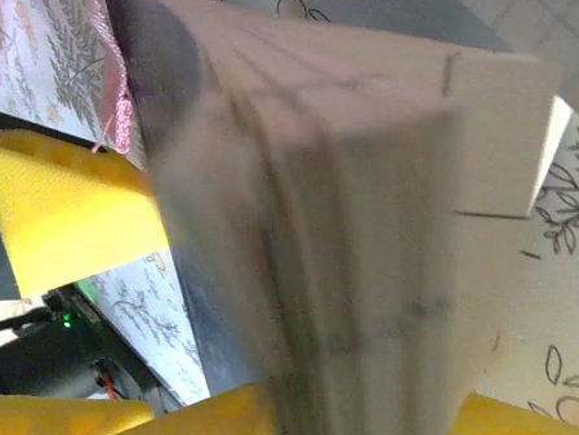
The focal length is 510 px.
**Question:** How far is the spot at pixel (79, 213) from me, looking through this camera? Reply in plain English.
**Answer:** Looks like 6.5 in.

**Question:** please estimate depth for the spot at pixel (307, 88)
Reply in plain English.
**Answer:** Depth: 3.0 in.

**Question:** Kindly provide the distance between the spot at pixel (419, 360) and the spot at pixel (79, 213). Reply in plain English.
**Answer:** Best guess: 4.9 in.

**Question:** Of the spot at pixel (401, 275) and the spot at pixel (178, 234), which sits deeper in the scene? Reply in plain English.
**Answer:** The spot at pixel (178, 234), by depth.

